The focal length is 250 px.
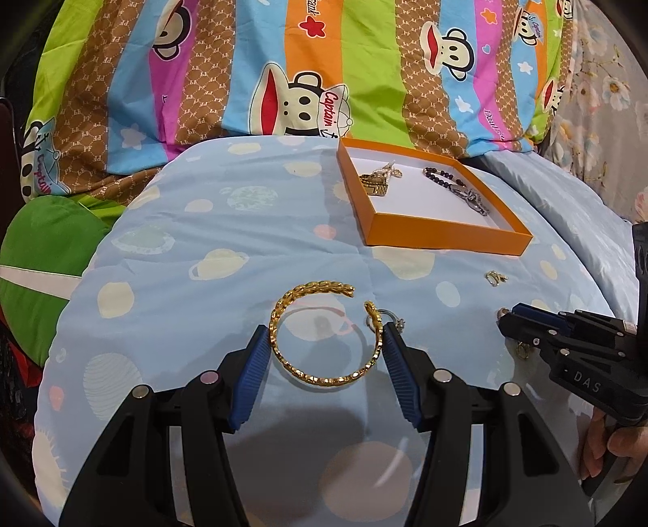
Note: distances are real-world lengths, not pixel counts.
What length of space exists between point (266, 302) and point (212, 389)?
0.09 meters

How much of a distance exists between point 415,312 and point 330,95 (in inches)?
18.89

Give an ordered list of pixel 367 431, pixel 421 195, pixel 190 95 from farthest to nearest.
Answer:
pixel 190 95
pixel 421 195
pixel 367 431

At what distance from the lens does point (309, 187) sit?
0.27 metres

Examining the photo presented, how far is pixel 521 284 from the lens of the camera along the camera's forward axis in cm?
19.6

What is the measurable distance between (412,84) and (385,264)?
52.7 centimetres

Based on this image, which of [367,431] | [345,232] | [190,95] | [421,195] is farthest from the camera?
[190,95]

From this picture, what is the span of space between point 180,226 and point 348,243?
0.15 metres

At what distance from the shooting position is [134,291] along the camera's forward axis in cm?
14.2

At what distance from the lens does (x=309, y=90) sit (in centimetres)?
41.9

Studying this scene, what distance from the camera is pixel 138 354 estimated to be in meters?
0.11

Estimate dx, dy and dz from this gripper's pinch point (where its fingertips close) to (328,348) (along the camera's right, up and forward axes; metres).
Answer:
(0.003, -0.015, 0.008)

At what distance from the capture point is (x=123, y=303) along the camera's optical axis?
0.438 ft

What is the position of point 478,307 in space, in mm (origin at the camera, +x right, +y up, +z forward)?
(124, -36, 171)

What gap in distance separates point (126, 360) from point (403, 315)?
183 mm

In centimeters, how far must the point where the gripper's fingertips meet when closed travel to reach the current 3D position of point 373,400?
4.9

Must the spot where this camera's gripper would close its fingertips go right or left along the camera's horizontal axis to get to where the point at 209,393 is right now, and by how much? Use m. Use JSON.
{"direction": "left", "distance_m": 0.036}

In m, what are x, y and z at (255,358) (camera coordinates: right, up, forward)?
(-0.027, -0.038, 0.091)

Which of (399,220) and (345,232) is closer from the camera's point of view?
(399,220)

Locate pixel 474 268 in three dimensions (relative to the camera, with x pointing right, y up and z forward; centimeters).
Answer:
(14.0, -0.5, 20.2)

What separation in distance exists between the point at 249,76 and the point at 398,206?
1.356 feet

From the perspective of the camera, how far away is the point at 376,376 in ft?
0.42

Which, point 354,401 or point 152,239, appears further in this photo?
point 152,239

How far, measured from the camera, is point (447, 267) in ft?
0.65

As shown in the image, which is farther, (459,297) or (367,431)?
(459,297)

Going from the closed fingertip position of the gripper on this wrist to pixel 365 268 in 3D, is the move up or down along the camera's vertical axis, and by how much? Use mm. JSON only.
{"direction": "up", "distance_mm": 31}

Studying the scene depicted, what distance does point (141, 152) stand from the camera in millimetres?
383
